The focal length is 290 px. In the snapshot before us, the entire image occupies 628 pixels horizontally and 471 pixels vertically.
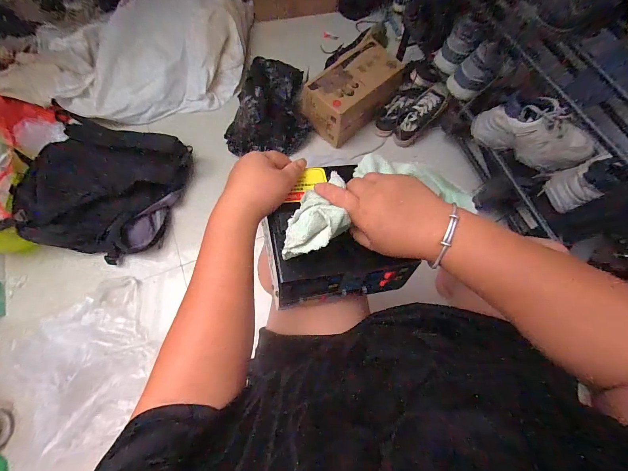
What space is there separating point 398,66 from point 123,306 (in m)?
1.14

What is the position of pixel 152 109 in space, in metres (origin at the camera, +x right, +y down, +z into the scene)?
(-0.566, -0.440, 1.029)

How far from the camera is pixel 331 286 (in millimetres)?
363

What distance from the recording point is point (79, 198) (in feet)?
2.96

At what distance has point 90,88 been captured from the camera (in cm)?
102.8

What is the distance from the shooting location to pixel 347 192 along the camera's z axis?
0.987 ft

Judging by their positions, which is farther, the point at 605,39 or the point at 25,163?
the point at 25,163

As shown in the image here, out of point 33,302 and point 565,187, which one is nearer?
point 565,187

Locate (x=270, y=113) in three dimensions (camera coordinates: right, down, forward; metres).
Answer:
(-0.143, -0.405, 0.978)

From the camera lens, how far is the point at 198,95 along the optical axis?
1073 mm

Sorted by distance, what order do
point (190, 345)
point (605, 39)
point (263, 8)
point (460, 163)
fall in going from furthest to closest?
point (263, 8) → point (460, 163) → point (605, 39) → point (190, 345)

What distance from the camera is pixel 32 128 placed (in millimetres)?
967

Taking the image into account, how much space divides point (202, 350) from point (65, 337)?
828mm

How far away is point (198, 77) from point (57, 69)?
0.48 metres

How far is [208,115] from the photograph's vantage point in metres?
1.08

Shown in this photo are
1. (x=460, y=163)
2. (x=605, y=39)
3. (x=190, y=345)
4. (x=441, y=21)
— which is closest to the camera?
(x=190, y=345)

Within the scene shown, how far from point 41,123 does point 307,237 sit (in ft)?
3.95

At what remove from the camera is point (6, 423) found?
0.77 meters

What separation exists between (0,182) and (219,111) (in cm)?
66.6

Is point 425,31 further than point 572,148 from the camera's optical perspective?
Yes

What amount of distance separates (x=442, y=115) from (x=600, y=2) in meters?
0.43

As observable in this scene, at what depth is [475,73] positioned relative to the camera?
2.422 ft

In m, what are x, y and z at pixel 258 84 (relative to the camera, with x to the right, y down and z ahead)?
(-0.183, -0.498, 0.969)
